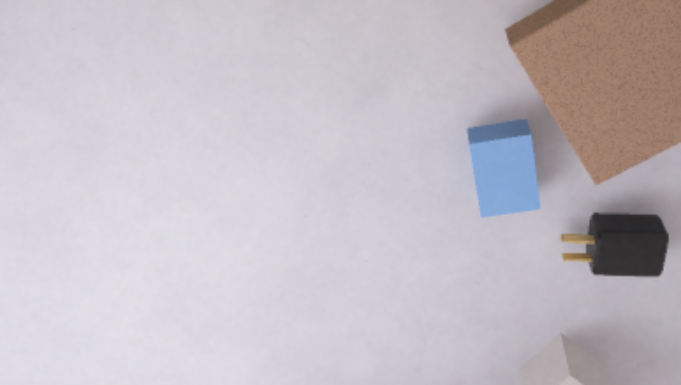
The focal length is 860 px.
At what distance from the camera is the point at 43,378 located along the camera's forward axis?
0.60m

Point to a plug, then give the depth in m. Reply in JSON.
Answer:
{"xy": [622, 245], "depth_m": 0.482}

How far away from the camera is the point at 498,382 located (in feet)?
1.88

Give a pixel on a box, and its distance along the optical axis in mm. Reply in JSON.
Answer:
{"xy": [629, 62], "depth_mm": 426}

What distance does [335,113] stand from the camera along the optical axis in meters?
0.48

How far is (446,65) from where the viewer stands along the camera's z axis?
46.5 centimetres

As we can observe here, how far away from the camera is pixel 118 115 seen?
1.631ft

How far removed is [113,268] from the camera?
55.1 cm

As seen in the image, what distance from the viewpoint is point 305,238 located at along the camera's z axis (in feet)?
1.74

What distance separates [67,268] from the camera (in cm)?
55.4

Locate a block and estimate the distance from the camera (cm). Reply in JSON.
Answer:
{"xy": [504, 167], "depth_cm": 47.0}
